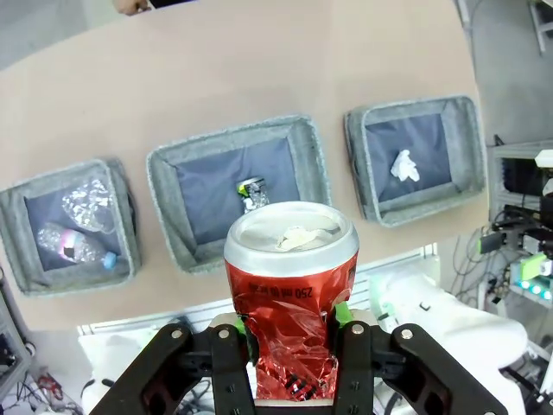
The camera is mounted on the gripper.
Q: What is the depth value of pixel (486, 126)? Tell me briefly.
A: Approximately 168.2 cm.
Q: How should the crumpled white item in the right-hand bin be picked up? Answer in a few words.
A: Pinch it lightly from above.
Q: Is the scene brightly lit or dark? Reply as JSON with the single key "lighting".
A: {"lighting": "bright"}
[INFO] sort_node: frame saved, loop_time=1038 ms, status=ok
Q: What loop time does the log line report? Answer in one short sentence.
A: The log line reports a loop time of 1038 ms.
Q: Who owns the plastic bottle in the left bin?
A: The photo doesn't show who owns the bottle, so I can't tell.
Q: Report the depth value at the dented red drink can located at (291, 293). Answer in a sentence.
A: It's about 10.9 cm away.
